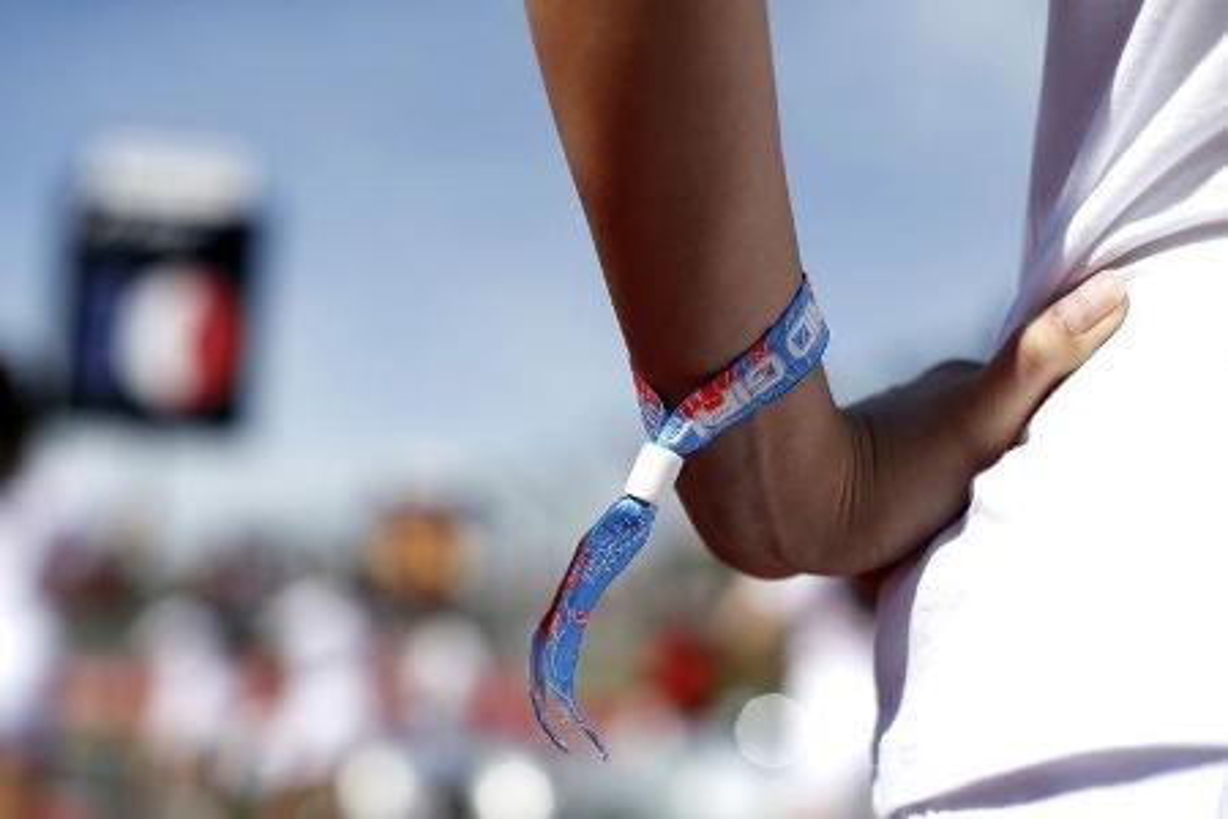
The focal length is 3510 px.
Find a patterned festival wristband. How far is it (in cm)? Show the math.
Location: (650, 484)
Edge pixels: (530, 692), (809, 282)
Apparent size = √((809 - 530)² + (692 - 282)²) = 496 px
Real size ≈ 17.0 cm
Distance from the camera = focal length · real size / apparent size = 3510 · 17.0 / 496 = 120.3 cm
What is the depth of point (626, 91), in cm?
112.2
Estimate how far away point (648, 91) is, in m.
1.121
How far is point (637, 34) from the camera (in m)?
1.111
